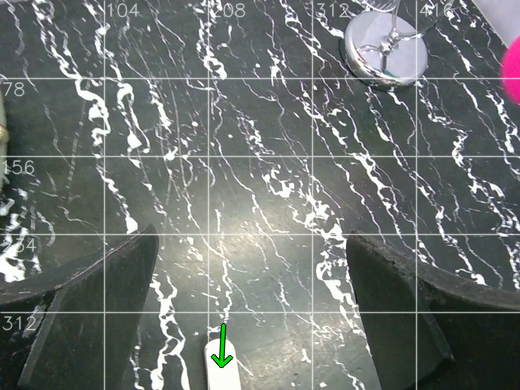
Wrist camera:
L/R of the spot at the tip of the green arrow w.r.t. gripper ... left
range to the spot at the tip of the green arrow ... 302 millimeters
